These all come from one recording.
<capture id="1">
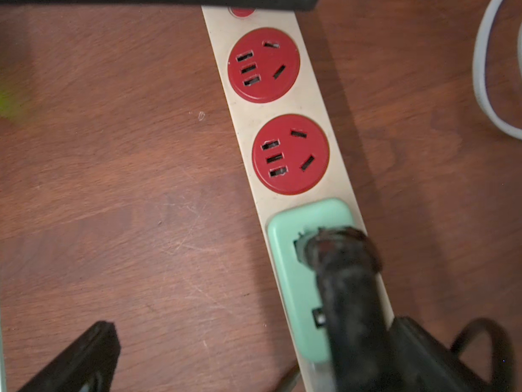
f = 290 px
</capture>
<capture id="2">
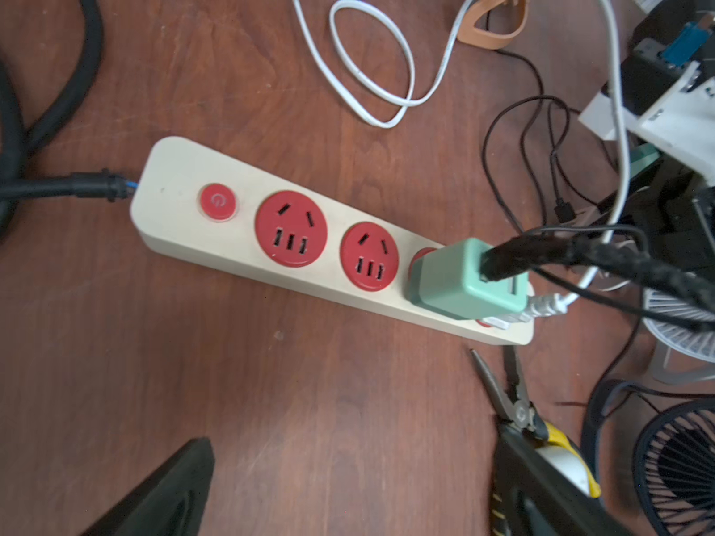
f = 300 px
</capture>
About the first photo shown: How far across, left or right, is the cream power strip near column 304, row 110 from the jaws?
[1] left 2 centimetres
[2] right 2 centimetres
2
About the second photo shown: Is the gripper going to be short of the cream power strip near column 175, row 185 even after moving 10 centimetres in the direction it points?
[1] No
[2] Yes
1
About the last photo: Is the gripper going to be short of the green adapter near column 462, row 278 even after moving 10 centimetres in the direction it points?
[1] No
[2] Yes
1
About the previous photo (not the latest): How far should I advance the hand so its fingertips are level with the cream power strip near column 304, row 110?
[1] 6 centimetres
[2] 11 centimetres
1
